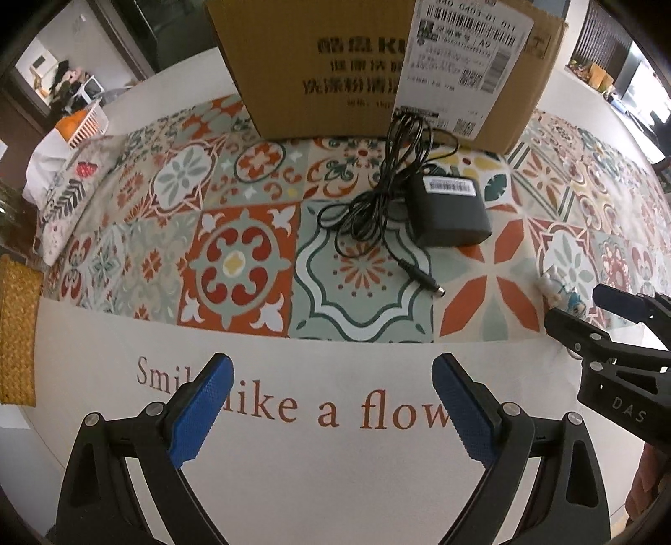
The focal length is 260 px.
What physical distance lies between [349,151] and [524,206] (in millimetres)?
159

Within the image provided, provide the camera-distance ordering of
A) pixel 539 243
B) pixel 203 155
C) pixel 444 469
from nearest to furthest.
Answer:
pixel 444 469 → pixel 539 243 → pixel 203 155

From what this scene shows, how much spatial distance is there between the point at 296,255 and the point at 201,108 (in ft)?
0.908

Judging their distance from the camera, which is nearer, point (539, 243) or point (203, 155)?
point (539, 243)

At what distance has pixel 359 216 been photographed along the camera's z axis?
163 millimetres

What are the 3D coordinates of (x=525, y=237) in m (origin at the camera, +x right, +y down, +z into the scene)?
(0.153, -0.038, 0.160)

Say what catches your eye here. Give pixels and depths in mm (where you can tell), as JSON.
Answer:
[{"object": "keychain", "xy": [557, 291]}, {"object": "patterned cloth", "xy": [67, 196]}, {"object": "cardboard box", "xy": [377, 63]}, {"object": "tangled cord", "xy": [379, 196]}, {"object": "yellow woven mat", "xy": [16, 330]}, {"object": "black power adapter", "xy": [446, 211], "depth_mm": 140}]

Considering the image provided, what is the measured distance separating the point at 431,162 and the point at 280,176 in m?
0.127

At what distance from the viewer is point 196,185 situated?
8.24 inches

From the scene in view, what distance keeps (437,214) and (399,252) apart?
0.038m

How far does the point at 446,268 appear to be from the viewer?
162 millimetres

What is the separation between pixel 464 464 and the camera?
0.125 meters

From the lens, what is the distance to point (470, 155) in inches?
7.29

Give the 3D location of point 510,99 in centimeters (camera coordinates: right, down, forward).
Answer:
(12.9, -13.5, 11.6)

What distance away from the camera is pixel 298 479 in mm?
136

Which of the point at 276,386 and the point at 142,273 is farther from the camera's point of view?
the point at 142,273

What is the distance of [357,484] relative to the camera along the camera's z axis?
131mm

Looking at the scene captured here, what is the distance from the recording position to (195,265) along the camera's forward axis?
7.28 inches
